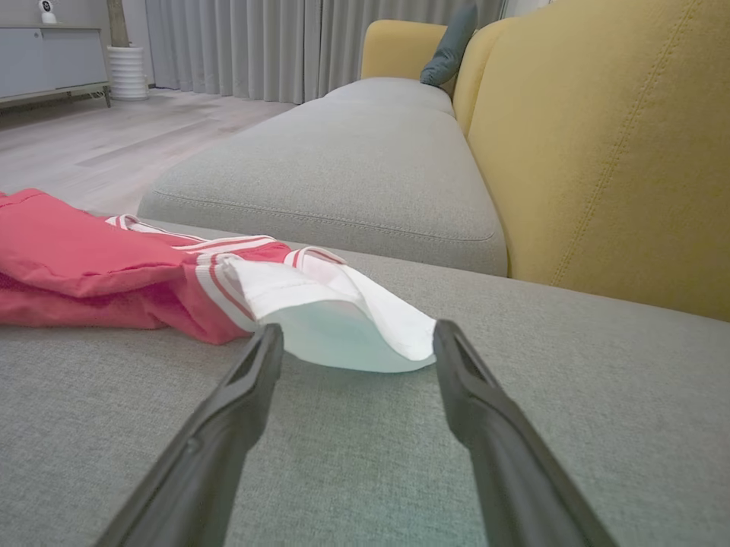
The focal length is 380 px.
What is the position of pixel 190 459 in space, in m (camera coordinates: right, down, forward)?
(-0.031, 0.033, 0.064)

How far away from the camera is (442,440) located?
168 mm

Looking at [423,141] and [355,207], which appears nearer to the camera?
[355,207]

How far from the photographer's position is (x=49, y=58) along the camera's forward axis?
7.101 feet

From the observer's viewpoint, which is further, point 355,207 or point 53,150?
point 53,150

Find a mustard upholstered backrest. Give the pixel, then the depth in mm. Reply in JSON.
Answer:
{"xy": [626, 137], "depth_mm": 379}

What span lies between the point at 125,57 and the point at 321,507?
11.844ft

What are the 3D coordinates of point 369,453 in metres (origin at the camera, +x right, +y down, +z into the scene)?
(0.002, 0.079, 0.158)

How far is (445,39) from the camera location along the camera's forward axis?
2106mm

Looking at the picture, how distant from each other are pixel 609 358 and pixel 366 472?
7.32 inches

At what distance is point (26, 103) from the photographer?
7.703 ft

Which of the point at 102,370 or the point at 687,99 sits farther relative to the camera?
the point at 687,99

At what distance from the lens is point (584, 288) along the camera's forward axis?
0.445 m

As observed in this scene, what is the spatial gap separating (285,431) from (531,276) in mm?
434

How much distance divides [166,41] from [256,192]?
3804mm

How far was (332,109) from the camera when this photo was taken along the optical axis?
1.098 metres

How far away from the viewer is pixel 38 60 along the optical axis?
6.878 ft

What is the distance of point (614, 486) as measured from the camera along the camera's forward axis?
0.159 m
